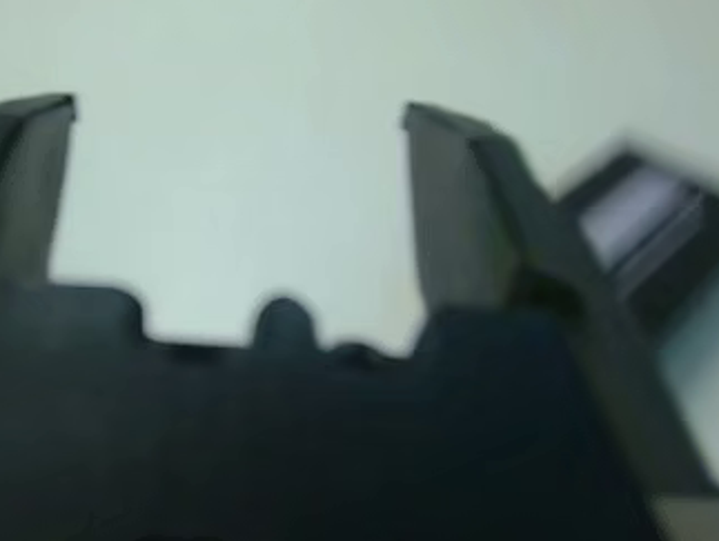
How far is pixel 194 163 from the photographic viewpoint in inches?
11.84

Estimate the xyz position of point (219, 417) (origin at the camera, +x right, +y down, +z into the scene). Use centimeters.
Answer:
(-1.0, 1.1, 5.0)

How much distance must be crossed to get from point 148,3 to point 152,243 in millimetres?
218

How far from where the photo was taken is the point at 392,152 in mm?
309

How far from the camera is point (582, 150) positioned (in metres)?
0.311

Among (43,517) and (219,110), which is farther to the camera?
(219,110)

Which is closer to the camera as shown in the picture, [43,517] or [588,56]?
[43,517]

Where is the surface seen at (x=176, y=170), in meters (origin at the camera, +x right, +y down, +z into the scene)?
(-0.085, -0.046, 0.298)

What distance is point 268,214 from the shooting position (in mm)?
280

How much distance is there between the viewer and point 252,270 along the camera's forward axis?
0.259m

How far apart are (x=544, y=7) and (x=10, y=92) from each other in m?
0.315

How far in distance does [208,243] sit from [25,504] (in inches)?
9.08

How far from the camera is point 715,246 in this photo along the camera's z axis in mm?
243

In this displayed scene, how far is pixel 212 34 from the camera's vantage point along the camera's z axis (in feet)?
1.234

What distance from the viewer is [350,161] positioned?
0.304 m

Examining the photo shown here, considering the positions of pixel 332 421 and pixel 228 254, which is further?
pixel 228 254

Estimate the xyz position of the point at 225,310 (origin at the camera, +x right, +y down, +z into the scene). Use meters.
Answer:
(-0.049, 0.015, 0.246)

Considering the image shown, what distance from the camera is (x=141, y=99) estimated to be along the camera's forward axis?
1.098 ft

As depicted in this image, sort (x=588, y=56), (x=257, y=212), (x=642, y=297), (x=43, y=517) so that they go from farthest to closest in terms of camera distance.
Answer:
(x=588, y=56), (x=257, y=212), (x=642, y=297), (x=43, y=517)

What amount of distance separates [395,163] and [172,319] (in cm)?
12.5

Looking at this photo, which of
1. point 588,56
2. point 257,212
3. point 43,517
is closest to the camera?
point 43,517

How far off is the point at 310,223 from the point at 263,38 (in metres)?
0.154

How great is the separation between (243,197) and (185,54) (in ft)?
0.423
